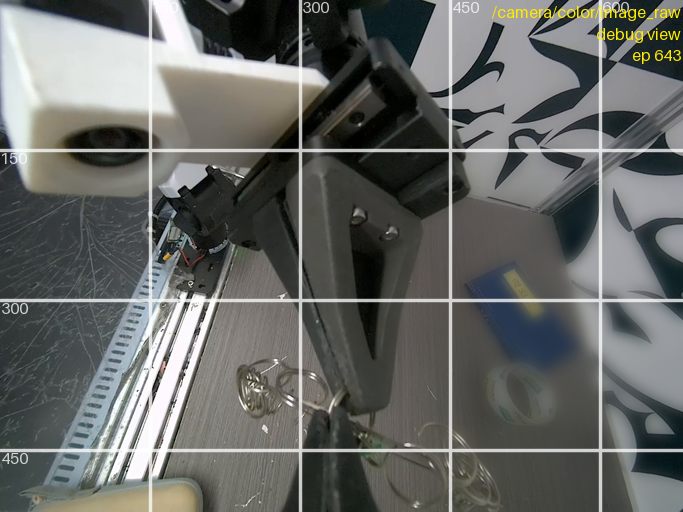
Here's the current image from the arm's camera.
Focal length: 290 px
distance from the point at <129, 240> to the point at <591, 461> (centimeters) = 85.0
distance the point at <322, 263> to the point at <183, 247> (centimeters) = 46.4
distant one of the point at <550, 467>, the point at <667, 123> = point at <667, 123>
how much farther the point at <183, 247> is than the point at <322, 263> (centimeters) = 38.1
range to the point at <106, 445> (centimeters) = 35.4
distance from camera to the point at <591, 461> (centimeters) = 49.0
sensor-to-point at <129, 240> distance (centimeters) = 48.0
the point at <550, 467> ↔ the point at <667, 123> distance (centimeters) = 61.6
